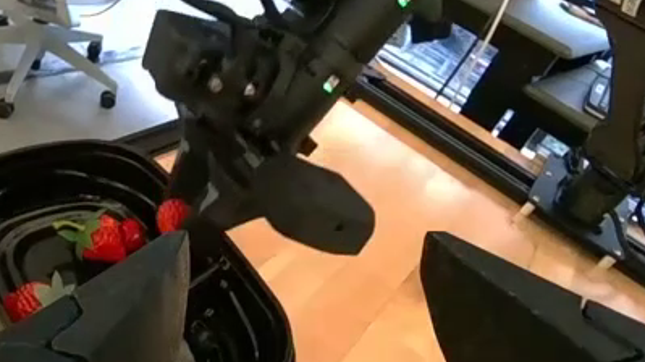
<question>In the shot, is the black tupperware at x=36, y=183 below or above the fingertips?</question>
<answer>above</answer>
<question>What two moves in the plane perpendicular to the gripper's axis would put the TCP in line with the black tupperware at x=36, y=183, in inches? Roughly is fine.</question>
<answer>6 in left; 3 in down</answer>
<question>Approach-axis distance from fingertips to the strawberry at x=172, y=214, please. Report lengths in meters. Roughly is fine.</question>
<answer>0.20 m</answer>
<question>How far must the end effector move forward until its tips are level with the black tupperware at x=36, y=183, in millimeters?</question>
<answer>243 mm</answer>
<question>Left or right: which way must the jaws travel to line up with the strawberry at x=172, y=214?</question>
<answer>left</answer>
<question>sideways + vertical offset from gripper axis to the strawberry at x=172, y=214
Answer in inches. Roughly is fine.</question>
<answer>2 in left; 3 in down</answer>
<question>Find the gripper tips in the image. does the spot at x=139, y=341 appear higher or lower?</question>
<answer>lower</answer>
